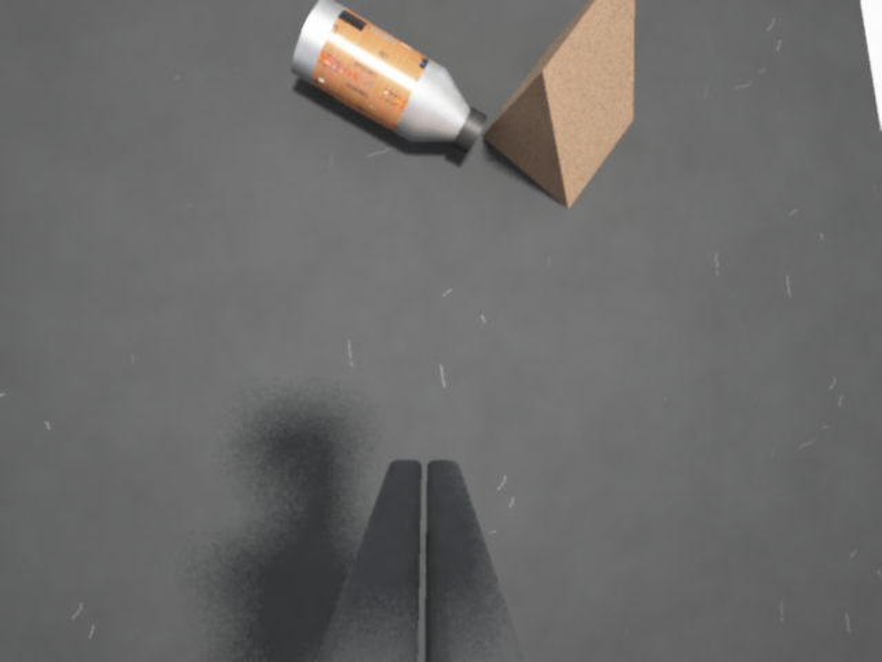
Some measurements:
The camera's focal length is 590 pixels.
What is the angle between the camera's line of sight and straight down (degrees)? 12 deg
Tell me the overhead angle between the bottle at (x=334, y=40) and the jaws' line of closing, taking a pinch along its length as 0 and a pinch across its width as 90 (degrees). 26 deg
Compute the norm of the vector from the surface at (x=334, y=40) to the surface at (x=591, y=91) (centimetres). 17 cm
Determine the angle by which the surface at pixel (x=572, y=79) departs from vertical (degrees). 35 deg
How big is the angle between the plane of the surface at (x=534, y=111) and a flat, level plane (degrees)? 90 deg
